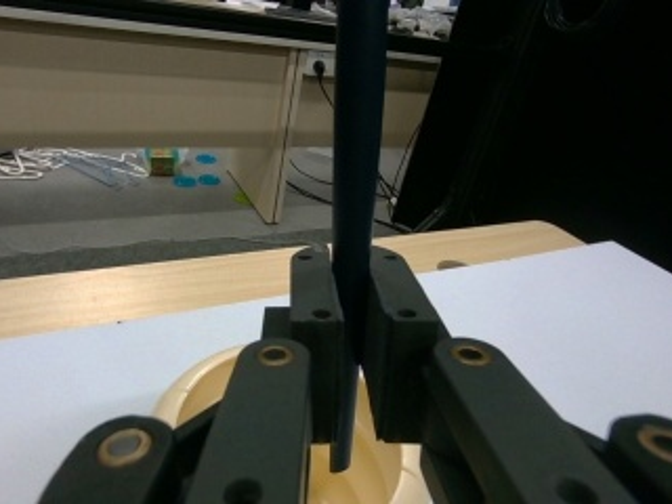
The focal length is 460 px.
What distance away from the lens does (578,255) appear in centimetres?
55.9

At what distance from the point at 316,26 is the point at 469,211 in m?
0.722

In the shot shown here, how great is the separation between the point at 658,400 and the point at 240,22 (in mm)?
1133

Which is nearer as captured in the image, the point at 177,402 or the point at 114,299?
the point at 177,402

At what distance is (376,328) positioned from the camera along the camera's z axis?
8.7 cm

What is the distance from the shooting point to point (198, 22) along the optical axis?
1063 mm

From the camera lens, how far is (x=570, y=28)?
1.127 m

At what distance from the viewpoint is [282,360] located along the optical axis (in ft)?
0.229

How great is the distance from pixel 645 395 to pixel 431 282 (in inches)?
7.36

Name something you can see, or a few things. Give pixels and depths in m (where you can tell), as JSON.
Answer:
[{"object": "cup", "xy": [208, 383], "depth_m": 0.173}, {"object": "handle", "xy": [358, 158]}]

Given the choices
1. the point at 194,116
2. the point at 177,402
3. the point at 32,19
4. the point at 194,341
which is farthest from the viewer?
the point at 194,116

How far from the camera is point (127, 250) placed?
151.0 centimetres

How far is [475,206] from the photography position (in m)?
1.473

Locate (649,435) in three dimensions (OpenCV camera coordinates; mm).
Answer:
(39, 23, 58)

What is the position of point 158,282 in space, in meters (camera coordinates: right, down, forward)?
(-0.158, 0.027, 0.395)

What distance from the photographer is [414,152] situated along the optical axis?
1.493m

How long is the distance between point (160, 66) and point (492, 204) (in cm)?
110.1

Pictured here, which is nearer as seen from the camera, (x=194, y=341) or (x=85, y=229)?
(x=194, y=341)
